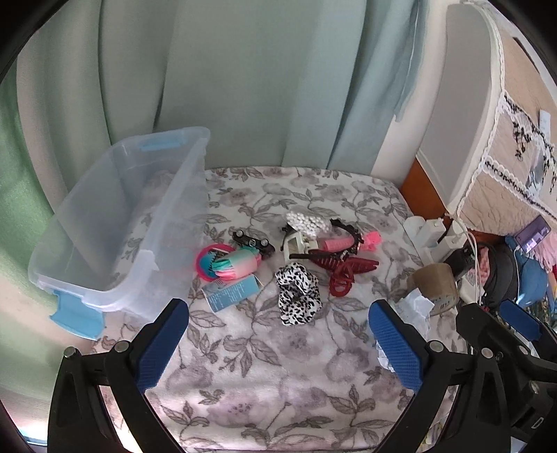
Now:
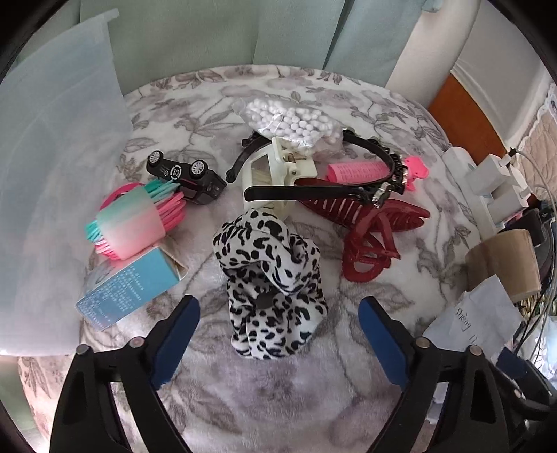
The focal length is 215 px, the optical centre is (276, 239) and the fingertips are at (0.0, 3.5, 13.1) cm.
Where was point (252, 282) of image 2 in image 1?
[291, 291]
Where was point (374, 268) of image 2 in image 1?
[345, 289]
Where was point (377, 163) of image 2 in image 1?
[349, 239]
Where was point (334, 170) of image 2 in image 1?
[327, 244]
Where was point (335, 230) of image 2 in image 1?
[327, 273]
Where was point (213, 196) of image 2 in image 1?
[270, 256]
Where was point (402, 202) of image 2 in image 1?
[358, 258]
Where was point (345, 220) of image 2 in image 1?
[332, 268]
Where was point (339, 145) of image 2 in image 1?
[330, 232]
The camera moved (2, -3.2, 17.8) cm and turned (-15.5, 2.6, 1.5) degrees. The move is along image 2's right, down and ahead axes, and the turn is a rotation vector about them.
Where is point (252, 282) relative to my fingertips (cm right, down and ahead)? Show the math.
Same point in image 1: (291, 291)
Lens distortion: small
Corrected for the turn = (291, 291) rotated by (15.5, -2.6, -1.5) degrees = (281, 232)
Parallax in y = 232 - 282 = -50 px
Pixels from centre = 232 - 239 = -7 px
Depth = (focal length · move down - pixels from centre · move ahead) / parallax = (215 · (-3.2) - (-7) · 17.8) / (-50) = (-688 - (-124.6)) / (-50) = -563.4 / (-50) = 11.3 cm
Right of the camera = (x - centre x) · depth / focal length = (252 - 276) · 11.3 / 215 = -1.3 cm
Down from the camera = (y - centre y) · depth / focal length = (282 - 239) · 11.3 / 215 = 2.3 cm
Offset = (right, down, depth) - fingertips = (-1.3, 2.3, 11.3) - (0.0, 3.5, 13.1) = (-1.3, -1.2, -1.8) cm
Between the fingers? maybe
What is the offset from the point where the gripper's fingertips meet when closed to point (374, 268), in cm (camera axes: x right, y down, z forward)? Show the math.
Same point in image 1: (345, 289)
Lens distortion: small
Corrected for the turn = (345, 289) rotated by (15.5, -2.6, -1.5) degrees = (333, 228)
Parallax in x = 333 - 374 = -41 px
Pixels from centre = 333 - 276 = 57 px
Depth = (focal length · move right - pixels from centre · move ahead) / parallax = (215 · 2 - 57 · 17.8) / (-41) = (430 - 1014.6) / (-41) = -584.6 / (-41) = 14.3 cm
Right of the camera ≈ 7.1 cm
Down from the camera ≈ 2.0 cm
Offset = (right, down, depth) - fingertips = (7.1, 2.0, 14.3) - (0.0, 3.5, 13.1) = (7.1, -1.5, 1.2) cm
Between the fingers? no
